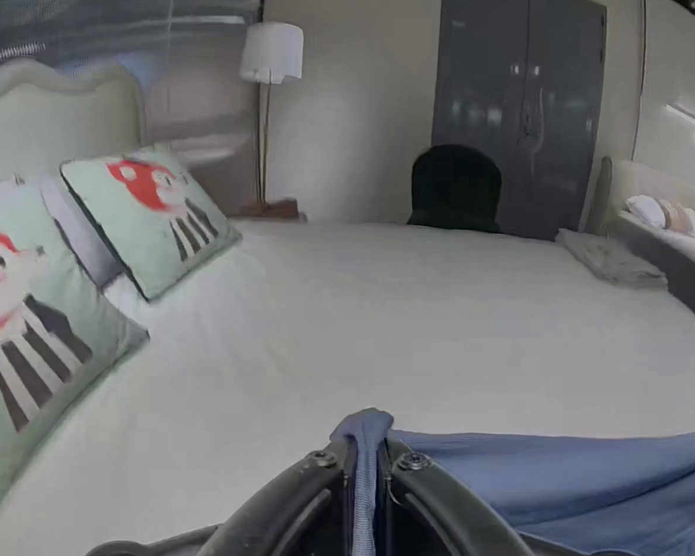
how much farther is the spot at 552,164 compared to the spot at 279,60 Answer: 0.71 m
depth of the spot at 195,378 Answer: 0.46 m
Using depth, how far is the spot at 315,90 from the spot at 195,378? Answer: 2.40 m
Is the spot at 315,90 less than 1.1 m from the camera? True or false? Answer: False
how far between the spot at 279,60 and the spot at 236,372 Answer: 1.80 m
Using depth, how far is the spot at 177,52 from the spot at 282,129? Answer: 1.16 m
